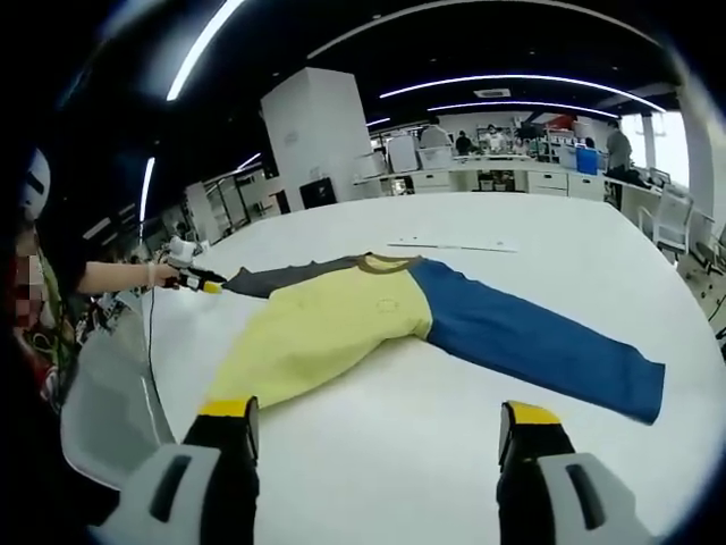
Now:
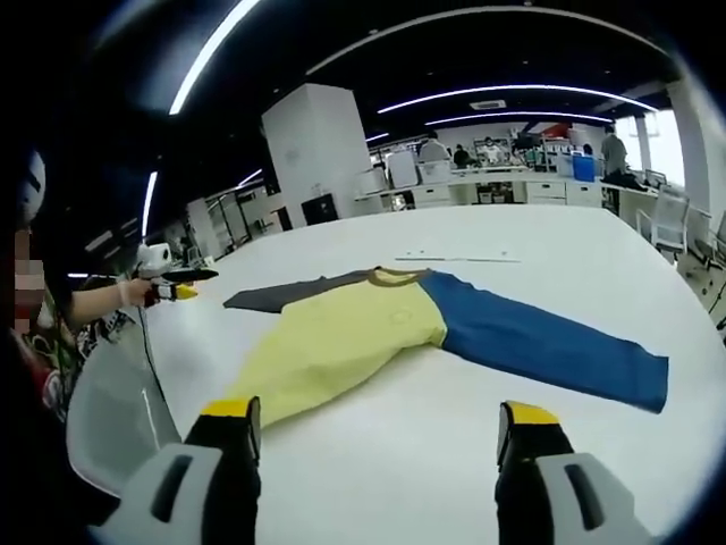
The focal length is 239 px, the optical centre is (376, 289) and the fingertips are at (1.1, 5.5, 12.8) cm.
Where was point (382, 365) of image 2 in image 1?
[364, 355]
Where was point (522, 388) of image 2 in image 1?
[509, 388]
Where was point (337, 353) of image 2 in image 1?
[319, 342]
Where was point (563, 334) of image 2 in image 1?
[555, 332]
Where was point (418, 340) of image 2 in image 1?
[402, 331]
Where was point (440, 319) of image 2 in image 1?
[427, 310]
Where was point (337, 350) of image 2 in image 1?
[320, 339]
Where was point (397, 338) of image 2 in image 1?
[382, 328]
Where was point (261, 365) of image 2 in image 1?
[248, 351]
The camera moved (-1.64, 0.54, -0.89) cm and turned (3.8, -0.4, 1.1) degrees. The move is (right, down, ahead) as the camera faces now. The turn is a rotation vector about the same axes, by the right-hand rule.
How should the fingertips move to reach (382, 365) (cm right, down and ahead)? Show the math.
In image 1: (364, 355)
Lens distortion: small
Corrected for the turn = (364, 355) rotated by (-3.8, 0.4, -1.1) degrees = (367, 373)
Parallax in x = 367 - 382 = -15 px
Pixels from centre = 367 - 376 = -9 px
Depth = (focal length * move right - pixels from centre * move ahead) / parallax = (239 * (-1.64) - (-9) * (-0.89)) / (-15) = (-391.96 - 8.01) / (-15) = -399.97 / (-15) = 26.7 cm
Right of the camera: about 0.8 cm
Down from the camera: about 8.7 cm
From the fingertips = (right, down, depth) - fingertips = (0.8, 8.7, 26.7) - (1.1, 5.5, 12.8) = (-0.3, 3.2, 13.9) cm
Would closing now pinch that exact spot? no
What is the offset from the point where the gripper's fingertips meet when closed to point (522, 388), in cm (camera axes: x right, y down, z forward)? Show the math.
In image 1: (509, 388)
Lens distortion: too large to triangulate
Depth: about 19.1 cm
Right of the camera: about 14.5 cm
Down from the camera: about 9.9 cm
From the fingertips = (right, down, depth) - fingertips = (14.5, 9.9, 19.1) - (1.1, 5.5, 12.8) = (13.4, 4.4, 6.3) cm
Would closing now pinch that exact spot? no
